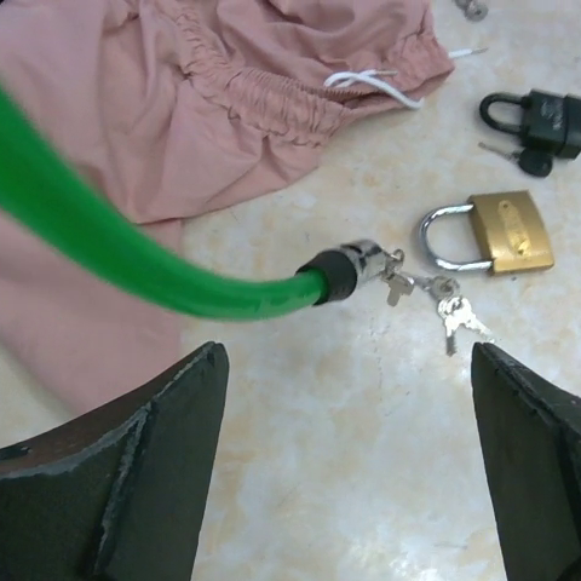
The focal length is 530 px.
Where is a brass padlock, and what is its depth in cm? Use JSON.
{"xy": [512, 241], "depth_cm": 39.1}
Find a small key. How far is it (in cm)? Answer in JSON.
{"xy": [455, 309], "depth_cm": 37.9}
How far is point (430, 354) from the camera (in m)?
0.364
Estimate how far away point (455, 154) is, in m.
0.435
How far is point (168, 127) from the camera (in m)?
0.357
